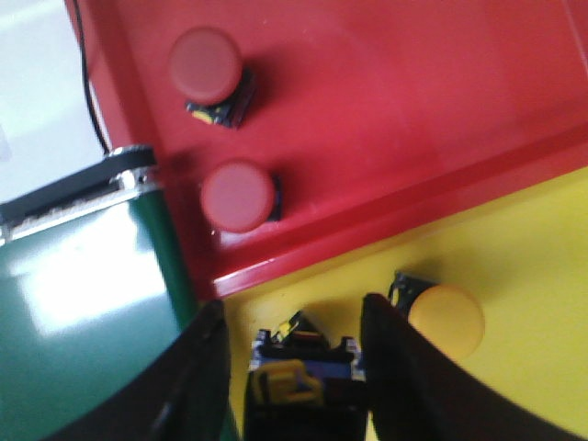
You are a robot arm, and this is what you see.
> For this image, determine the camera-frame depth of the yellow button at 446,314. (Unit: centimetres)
Approximately 23.3cm.
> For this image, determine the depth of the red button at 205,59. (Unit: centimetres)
Approximately 23.3cm.
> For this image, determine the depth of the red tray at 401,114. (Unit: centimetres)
Approximately 31.2cm.
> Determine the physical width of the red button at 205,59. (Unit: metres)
It measures about 0.039m.
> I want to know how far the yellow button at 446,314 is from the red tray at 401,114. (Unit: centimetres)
That's roughly 14.4cm.
